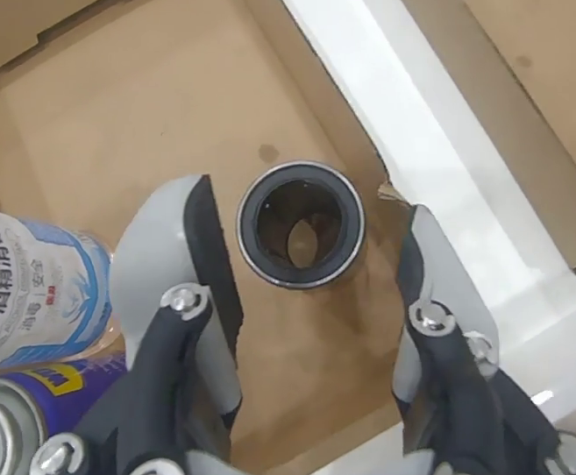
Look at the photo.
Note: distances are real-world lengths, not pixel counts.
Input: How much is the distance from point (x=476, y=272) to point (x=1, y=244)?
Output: I get 21 cm.
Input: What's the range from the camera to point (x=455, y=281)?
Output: Estimated at 10 cm.
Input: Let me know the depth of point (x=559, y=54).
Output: Estimated at 22 cm.
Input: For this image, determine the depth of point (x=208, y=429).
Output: 9 cm, roughly.
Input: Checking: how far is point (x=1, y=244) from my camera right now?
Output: 15 cm, roughly.
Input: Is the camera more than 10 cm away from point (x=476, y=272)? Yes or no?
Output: yes
